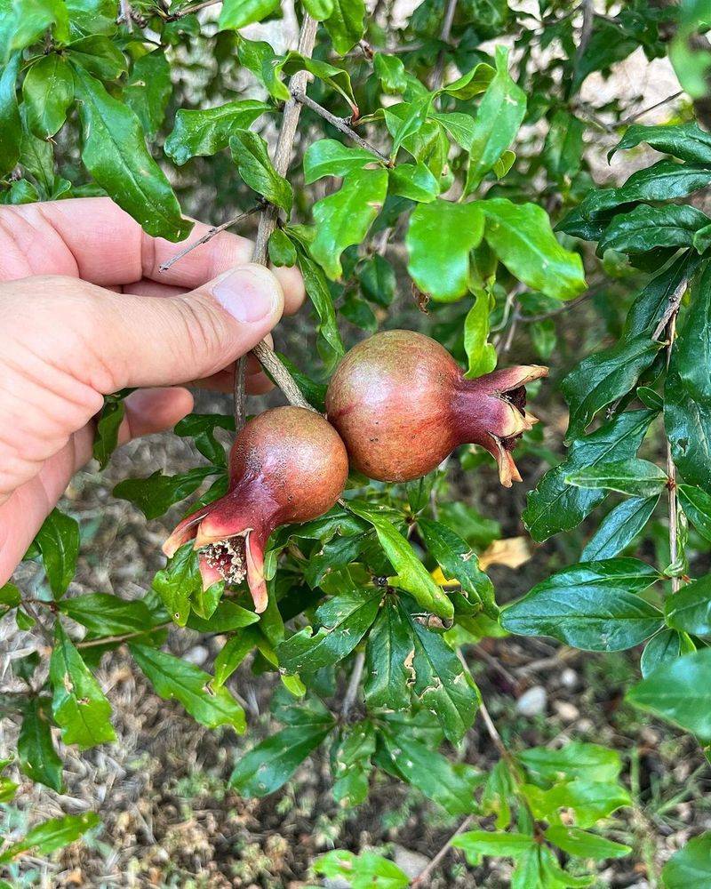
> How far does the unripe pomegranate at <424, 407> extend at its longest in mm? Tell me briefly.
The actual length of the unripe pomegranate at <424, 407> is close to 53 mm.
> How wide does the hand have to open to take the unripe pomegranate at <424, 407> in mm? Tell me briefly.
To grasp the unripe pomegranate at <424, 407>, the gripper must open about 35 mm.
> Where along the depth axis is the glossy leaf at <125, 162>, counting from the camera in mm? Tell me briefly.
In this image, the depth of the glossy leaf at <125, 162> is roughly 257 mm.
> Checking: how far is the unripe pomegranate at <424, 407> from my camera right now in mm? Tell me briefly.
The unripe pomegranate at <424, 407> appears at a camera distance of 262 mm.
